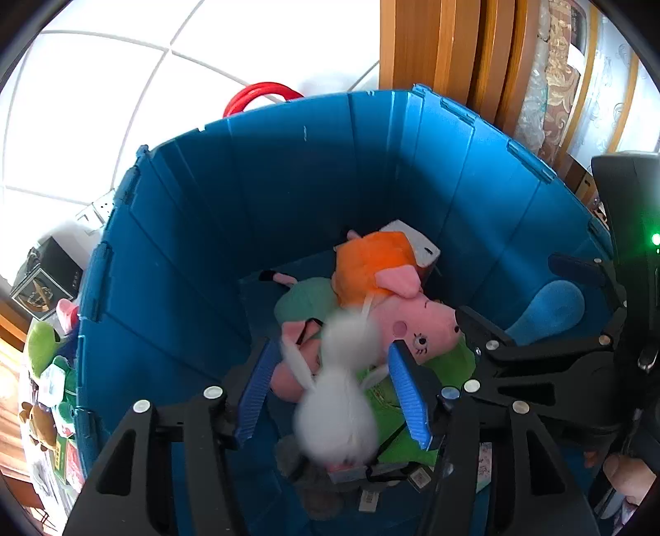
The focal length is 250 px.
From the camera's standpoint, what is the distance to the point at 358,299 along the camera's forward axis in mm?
307

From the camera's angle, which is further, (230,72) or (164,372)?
(230,72)

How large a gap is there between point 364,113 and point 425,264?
22.6 centimetres

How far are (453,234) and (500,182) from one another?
0.118 m

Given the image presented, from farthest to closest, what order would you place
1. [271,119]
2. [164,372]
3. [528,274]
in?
[271,119]
[528,274]
[164,372]

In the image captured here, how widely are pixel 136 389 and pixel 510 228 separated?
1.233 feet

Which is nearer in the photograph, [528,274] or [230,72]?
[528,274]

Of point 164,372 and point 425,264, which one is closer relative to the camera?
point 164,372

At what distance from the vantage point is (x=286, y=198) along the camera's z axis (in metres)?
0.358

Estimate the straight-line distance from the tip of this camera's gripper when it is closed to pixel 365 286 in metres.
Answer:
0.181

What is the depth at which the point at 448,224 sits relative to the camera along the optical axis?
1.089ft

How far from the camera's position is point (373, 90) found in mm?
272

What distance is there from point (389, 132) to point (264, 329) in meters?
0.364

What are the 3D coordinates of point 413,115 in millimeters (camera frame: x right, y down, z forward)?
(122, -230, 294)

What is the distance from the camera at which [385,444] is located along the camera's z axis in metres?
0.219

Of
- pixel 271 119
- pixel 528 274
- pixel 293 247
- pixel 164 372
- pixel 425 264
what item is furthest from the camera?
pixel 293 247

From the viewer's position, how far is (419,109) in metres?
0.278

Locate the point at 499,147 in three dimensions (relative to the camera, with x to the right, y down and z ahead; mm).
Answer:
(181, -136, 197)

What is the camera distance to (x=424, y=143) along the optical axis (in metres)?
0.304

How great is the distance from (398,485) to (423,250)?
1.062ft

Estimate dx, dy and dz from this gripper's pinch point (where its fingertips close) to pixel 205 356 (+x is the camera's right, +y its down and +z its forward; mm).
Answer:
(-128, 48, 104)

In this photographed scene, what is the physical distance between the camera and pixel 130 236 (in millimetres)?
168

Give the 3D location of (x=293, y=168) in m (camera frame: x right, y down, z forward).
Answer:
(-0.047, -0.149, 0.325)

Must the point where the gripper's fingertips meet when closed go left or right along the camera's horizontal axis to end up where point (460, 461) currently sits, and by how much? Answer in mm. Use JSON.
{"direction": "right", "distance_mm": 33}

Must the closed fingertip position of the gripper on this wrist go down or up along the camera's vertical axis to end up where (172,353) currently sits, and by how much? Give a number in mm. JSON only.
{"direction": "down", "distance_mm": 31}

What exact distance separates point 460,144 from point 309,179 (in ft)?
0.704

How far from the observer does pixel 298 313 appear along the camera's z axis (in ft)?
1.196
